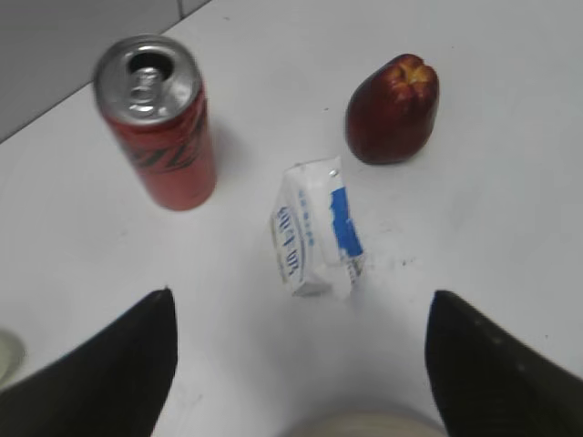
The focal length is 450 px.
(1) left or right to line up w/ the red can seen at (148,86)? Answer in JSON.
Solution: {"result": "left"}
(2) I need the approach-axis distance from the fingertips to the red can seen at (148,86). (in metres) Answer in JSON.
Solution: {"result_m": 0.118}
